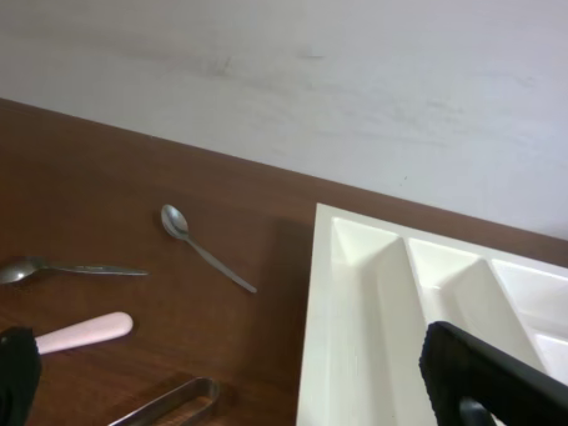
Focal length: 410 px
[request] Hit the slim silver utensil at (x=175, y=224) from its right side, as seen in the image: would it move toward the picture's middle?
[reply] no
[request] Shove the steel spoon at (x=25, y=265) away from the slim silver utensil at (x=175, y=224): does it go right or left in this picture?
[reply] left
